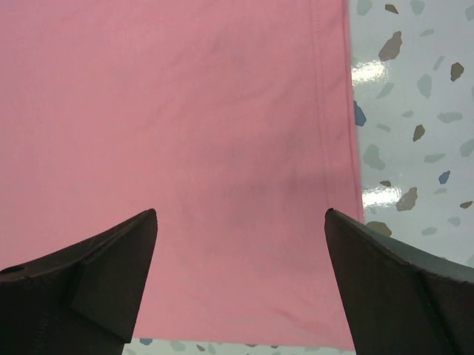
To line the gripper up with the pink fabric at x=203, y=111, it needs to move 0.03 m left.
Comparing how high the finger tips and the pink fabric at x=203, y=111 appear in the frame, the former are lower.
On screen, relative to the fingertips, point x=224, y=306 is lower.
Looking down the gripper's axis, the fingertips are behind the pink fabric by 0.13 m.
